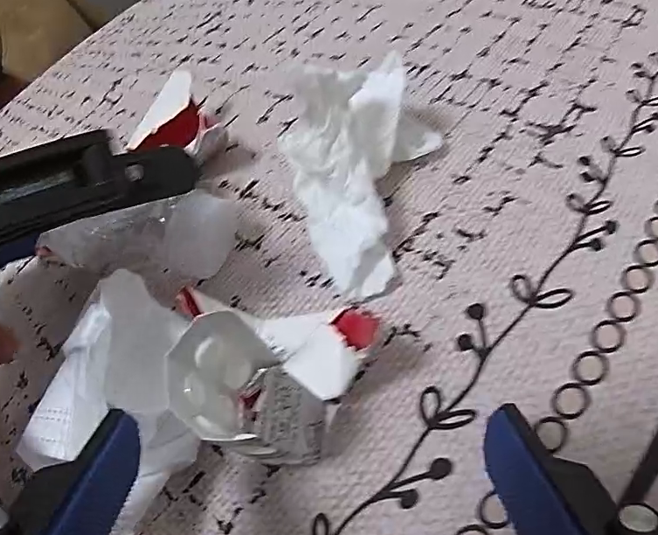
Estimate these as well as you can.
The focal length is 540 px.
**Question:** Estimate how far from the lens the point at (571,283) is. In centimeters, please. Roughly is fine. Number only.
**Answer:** 16

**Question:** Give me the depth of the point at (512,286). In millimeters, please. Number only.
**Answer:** 163

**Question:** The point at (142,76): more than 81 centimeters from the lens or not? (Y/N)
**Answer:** N

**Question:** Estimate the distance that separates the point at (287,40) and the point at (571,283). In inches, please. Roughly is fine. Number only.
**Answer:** 10

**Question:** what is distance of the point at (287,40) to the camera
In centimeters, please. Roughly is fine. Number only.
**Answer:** 33

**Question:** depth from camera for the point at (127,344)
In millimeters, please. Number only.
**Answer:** 145

